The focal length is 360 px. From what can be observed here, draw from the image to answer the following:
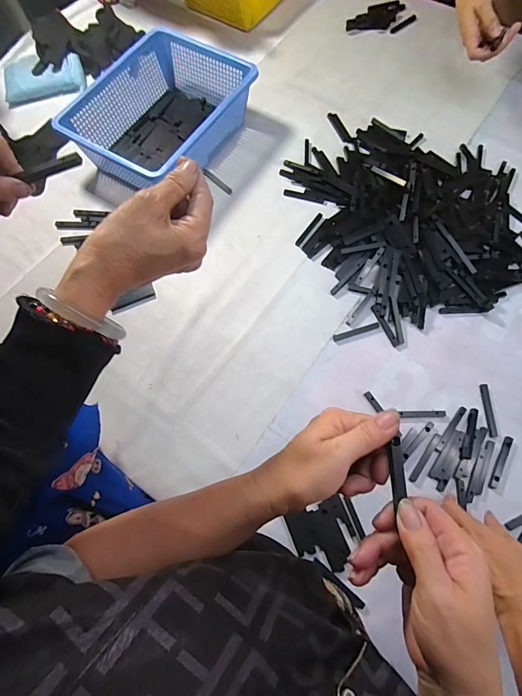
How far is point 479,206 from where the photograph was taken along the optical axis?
0.630 meters

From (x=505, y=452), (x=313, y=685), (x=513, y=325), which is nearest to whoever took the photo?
(x=313, y=685)

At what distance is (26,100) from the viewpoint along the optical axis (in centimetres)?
81.1

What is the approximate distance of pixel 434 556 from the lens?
8.97 inches

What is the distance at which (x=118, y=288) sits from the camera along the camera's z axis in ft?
0.825

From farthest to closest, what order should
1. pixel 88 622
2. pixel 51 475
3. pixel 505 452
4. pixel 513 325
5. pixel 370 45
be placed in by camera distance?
pixel 370 45, pixel 513 325, pixel 505 452, pixel 51 475, pixel 88 622

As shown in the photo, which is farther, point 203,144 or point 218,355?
point 203,144

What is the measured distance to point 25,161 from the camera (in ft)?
2.676

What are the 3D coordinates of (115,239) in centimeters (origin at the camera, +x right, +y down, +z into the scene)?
(-9.6, -7.1, 23.6)

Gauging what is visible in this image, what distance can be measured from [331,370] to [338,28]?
0.859m

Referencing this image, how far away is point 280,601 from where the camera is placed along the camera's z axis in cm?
24.4

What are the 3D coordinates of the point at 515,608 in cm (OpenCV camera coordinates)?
(24.1, 24.6, 33.8)

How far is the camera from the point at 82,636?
6.70 inches

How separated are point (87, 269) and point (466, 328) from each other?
0.554m

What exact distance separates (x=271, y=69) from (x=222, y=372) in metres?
0.719

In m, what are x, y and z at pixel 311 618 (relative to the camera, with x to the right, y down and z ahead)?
(0.035, 0.184, 0.244)

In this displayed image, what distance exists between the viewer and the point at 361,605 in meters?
0.441

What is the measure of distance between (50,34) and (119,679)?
3.752ft

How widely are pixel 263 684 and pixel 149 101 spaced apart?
95.9cm

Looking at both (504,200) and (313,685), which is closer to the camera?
(313,685)

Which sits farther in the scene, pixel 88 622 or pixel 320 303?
pixel 320 303

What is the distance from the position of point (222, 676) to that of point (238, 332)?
1.444 ft

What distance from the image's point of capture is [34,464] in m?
0.224
